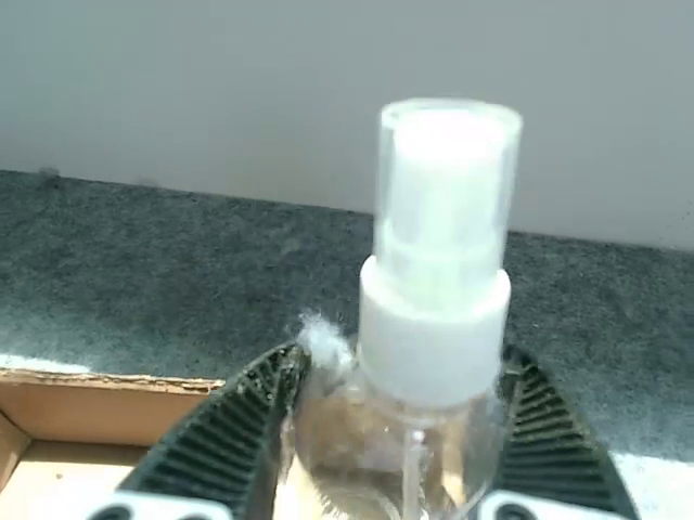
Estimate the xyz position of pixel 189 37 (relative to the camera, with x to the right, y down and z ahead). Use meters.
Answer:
(-0.076, -0.100, 0.220)

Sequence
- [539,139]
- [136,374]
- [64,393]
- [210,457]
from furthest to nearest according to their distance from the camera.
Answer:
[539,139] > [136,374] > [64,393] > [210,457]

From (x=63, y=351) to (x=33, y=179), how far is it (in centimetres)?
13.6

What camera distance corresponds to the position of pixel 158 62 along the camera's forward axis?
0.23m

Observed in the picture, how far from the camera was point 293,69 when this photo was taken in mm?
222

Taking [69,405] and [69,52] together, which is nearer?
[69,405]

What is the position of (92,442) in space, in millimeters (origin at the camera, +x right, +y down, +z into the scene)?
(-95, 65, 175)

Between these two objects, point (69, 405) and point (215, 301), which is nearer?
point (69, 405)

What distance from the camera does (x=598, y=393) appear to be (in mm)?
195

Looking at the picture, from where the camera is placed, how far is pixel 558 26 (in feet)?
0.62

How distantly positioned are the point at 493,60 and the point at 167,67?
0.490ft

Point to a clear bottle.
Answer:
(434, 359)

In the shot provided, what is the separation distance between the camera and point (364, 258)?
245mm

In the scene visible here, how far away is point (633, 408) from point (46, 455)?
0.22 metres

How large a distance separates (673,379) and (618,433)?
3.9 cm

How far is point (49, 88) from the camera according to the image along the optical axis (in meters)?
0.25

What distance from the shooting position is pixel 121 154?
0.27 meters

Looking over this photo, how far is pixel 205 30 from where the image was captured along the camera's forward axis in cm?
21.6
